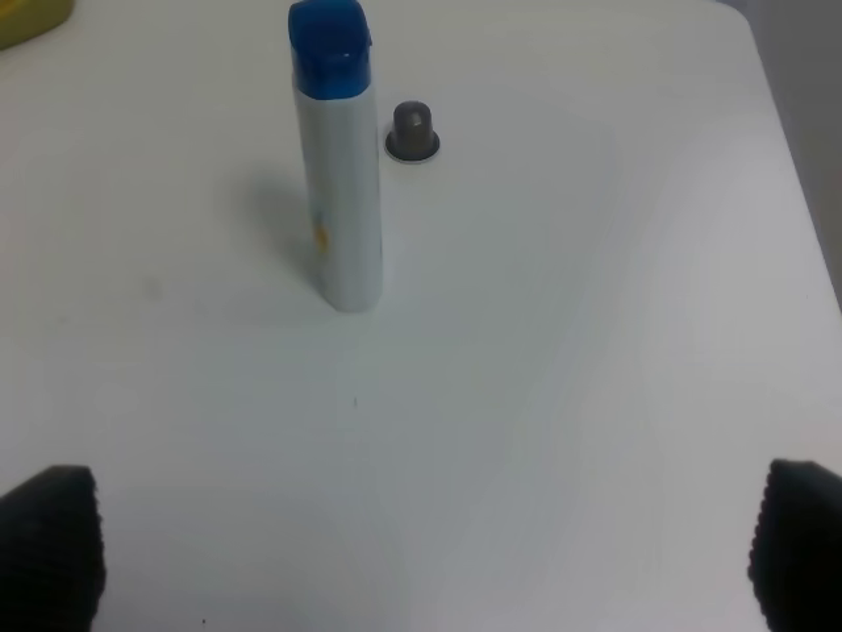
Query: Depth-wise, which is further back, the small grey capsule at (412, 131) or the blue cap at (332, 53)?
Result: the small grey capsule
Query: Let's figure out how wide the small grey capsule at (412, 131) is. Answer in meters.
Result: 0.028 m
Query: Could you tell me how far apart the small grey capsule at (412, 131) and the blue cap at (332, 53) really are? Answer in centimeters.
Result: 19.0 cm
